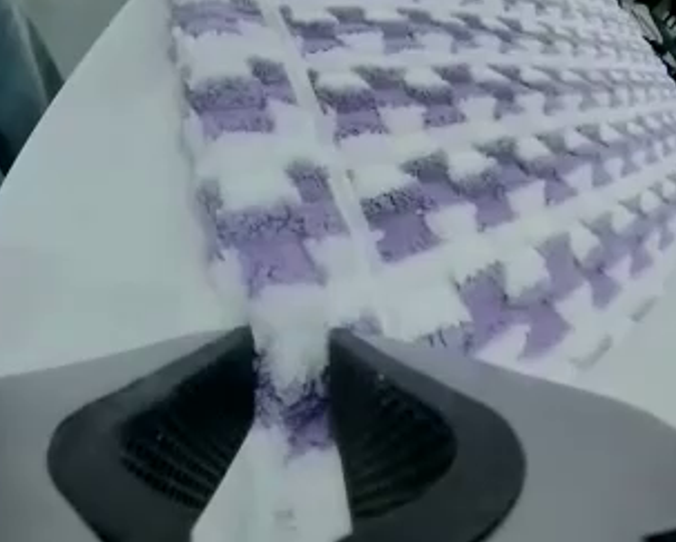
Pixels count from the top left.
Depth to the point at <123, 250>, please.

Roughly 11.6 cm.

Locate the towel with one point. (Use "missing" if it's out of view.)

<445, 134>

